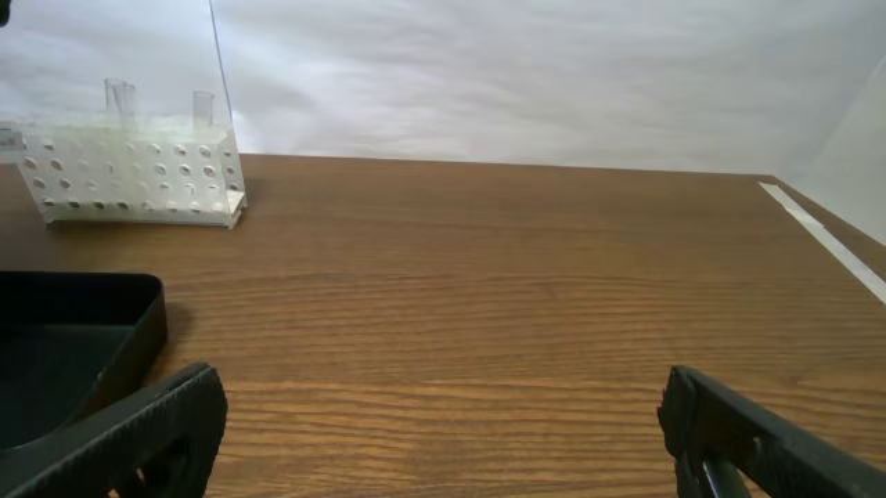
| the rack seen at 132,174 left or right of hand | left |
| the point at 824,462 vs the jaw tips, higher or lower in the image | lower |
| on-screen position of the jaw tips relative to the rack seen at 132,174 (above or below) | below |
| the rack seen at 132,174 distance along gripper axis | 296 millimetres |
